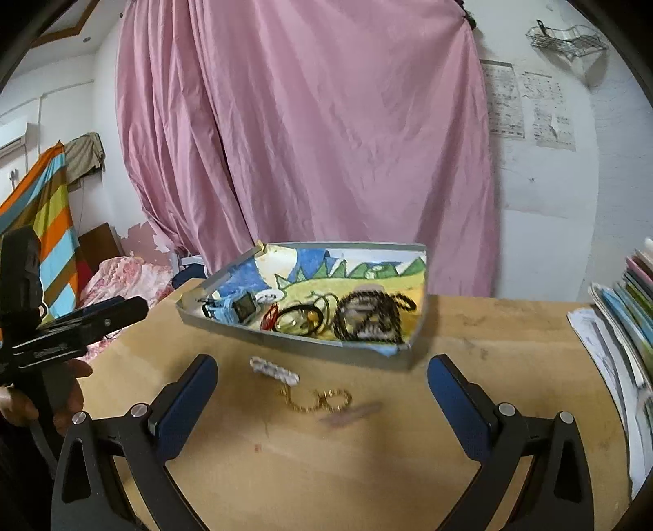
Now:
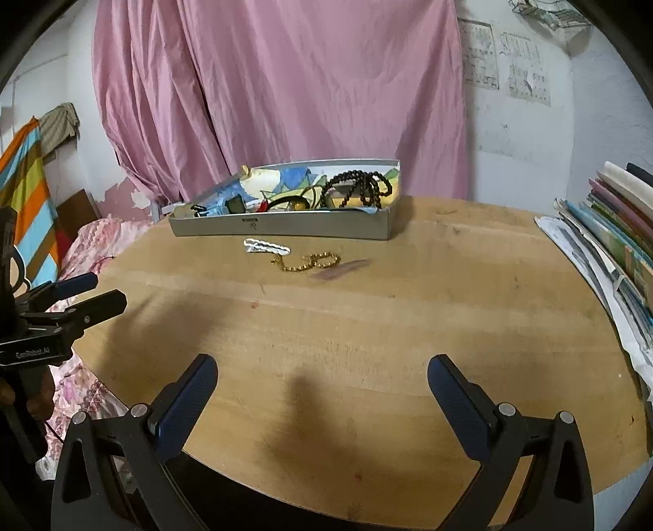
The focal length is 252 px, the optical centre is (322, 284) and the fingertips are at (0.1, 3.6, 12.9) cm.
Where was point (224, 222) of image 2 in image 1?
[231, 330]
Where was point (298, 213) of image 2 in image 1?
[309, 341]
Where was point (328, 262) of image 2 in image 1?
[338, 405]
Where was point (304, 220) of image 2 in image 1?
[315, 347]
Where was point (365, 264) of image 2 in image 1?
[379, 410]
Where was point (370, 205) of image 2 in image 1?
[390, 333]
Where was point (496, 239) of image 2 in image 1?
[527, 358]
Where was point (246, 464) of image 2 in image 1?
out of view
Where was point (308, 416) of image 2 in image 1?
out of view
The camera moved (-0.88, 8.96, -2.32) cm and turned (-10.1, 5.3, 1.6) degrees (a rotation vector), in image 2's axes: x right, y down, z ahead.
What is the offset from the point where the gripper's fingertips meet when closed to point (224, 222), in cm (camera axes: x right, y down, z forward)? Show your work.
Match in image 1: (231, 330)
Lens distortion: too large to triangulate
Depth ≈ 30.9 cm
Right of the camera ≈ -13.1 cm
Down from the camera ≈ -8.3 cm
From the fingertips = (right, down, depth) − fingertips = (-13.1, -8.3, 30.9) − (0.1, 3.6, 12.9) = (-13.2, -11.9, 18.0) cm
If I closed now, would that point be between the fingertips? no
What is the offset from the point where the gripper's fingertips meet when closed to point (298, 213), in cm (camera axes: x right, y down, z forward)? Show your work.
Match in image 1: (309, 341)
Lens distortion: small
With the camera's turn undone = (309, 341) rotated by (10.1, -5.3, -1.6) degrees = (287, 297)
Parallax in y = 297 − 213 = 84 px
Pixels from centre = 297 − 284 = 13 px
Depth = (focal length × move down − pixels from centre × move ahead) ÷ parallax = (252 × 8.96 − 13 × (-2.32)) ÷ 84 = (2257.92 − (-30.16)) ÷ 84 = 2288.08 ÷ 84 = 27.2 cm
Right of the camera ≈ -2.7 cm
Down from the camera ≈ -8.0 cm
From the fingertips = (right, down, depth) − fingertips = (-2.7, -8.0, 27.2) − (0.1, 3.6, 12.9) = (-2.8, -11.6, 14.3) cm
If I closed now, would that point be between the fingertips? no
